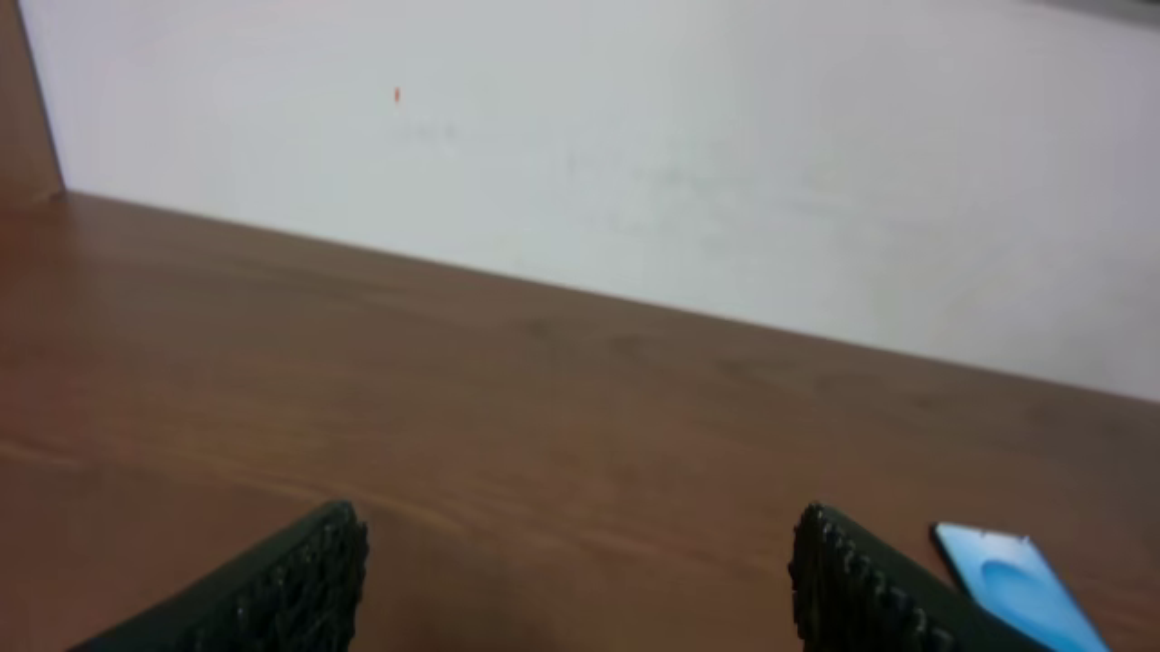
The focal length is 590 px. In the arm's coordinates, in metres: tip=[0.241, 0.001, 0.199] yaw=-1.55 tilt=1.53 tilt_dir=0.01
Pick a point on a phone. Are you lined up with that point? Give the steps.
Phone: pixel (1015, 584)
Spot straight below the gripper: below the picture
Error right in the picture ≈ 0.327 m
Error up in the picture ≈ 0.189 m
Picture right, in the arm's axes = (cos(yaw), sin(yaw)) = (cos(-1.55), sin(-1.55)) = (0.021, -1.000)
Picture up, in the arm's axes = (-sin(yaw), cos(yaw)) = (1.000, 0.021)
Move = error right × picture right + error up × picture up = 0.327 × (0.021, -1.000) + 0.189 × (1.000, 0.021) = (0.196, -0.323) m
New position = tip + move = (0.241, 0.001) + (0.196, -0.323) = (0.437, -0.322) m
Length of the move = √(0.196² + (-0.323)²) = 0.378 m
Lined up (within 0.02 m)? 0.378 ≥ 0.02, so no
